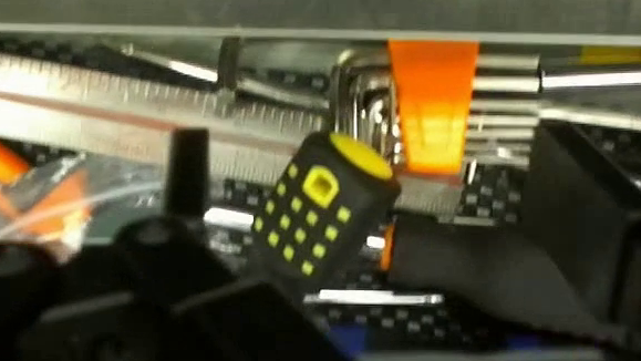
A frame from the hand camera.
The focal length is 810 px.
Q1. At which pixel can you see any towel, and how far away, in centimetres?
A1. not in the image

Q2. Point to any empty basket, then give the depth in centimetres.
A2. not in view

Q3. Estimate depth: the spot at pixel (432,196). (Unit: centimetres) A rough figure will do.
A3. 31 cm

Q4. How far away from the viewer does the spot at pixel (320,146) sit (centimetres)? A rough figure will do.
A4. 29 cm

